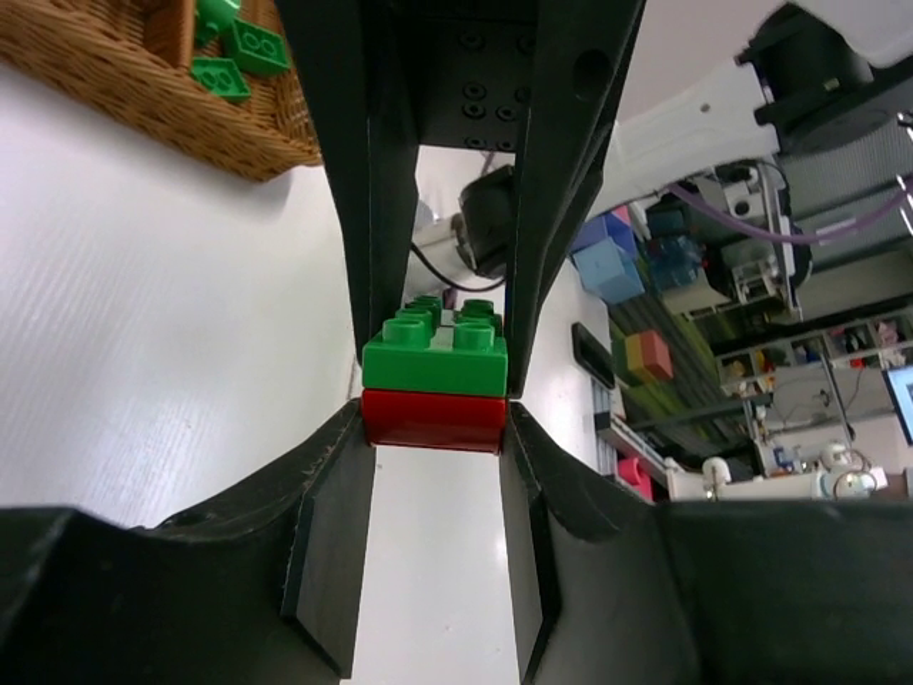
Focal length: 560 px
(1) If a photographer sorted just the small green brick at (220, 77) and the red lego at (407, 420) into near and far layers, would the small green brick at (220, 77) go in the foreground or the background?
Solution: the background
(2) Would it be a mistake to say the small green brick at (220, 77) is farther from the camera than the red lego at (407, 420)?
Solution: no
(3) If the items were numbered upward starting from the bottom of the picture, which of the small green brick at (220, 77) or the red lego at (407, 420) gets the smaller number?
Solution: the red lego
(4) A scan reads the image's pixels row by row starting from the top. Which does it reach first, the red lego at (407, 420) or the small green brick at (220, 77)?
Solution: the small green brick
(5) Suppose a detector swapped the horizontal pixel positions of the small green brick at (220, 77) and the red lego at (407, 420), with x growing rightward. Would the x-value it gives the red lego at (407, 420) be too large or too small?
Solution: too small
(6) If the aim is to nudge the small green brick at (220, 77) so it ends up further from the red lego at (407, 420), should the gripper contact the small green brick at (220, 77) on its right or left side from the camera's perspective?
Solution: right
